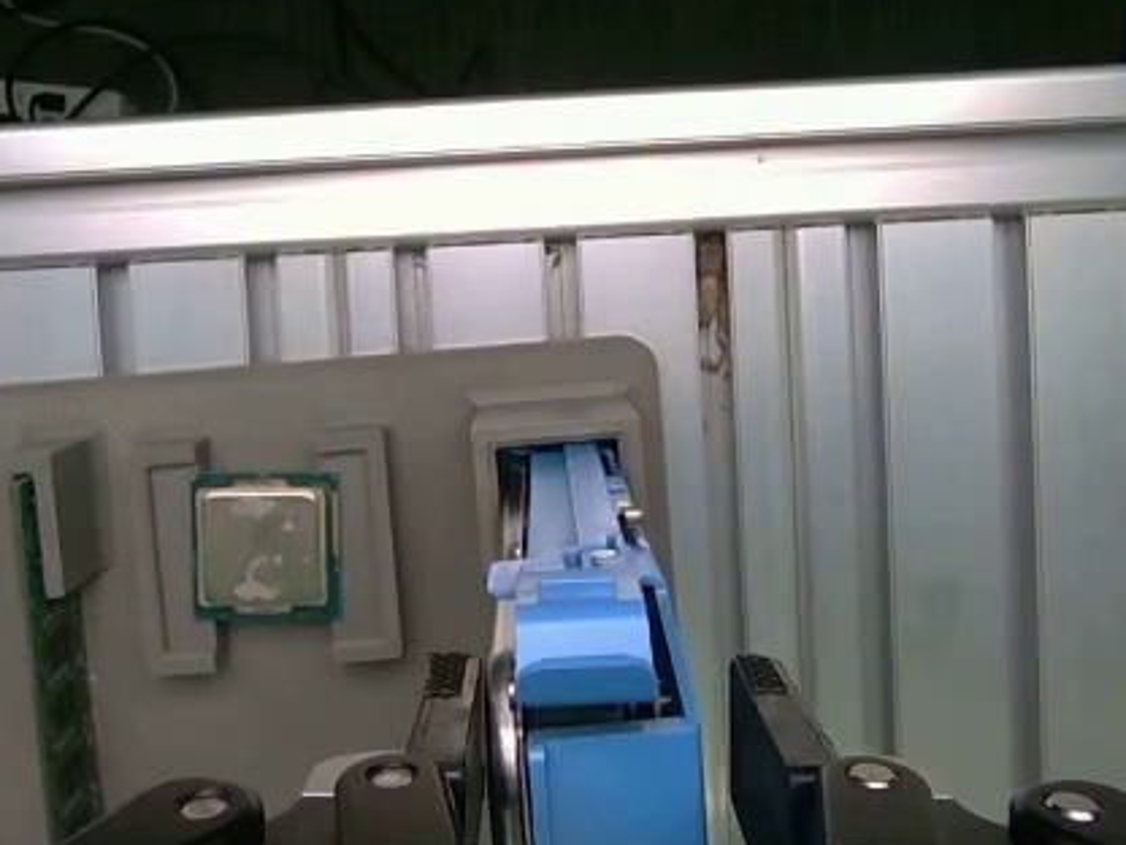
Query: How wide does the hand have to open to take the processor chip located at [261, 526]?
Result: 1.4 inches
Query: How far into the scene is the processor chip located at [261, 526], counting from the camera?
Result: 10.5 inches
